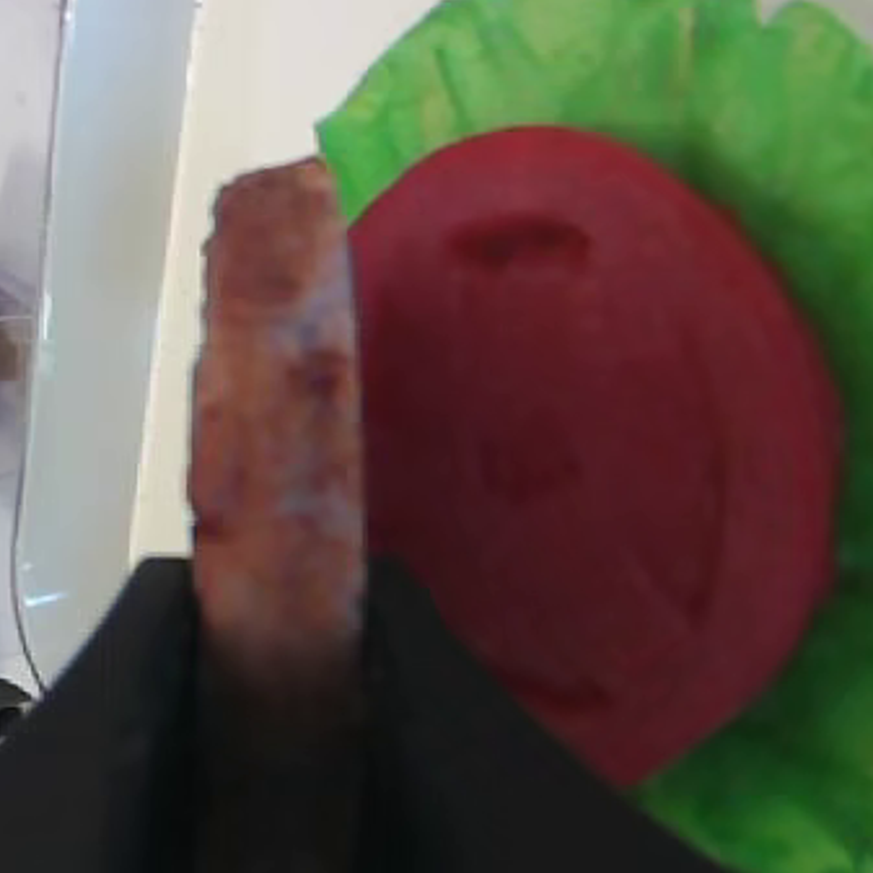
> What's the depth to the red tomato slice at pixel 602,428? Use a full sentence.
Relative to the camera, the red tomato slice at pixel 602,428 sits at a depth of 5.9 in.
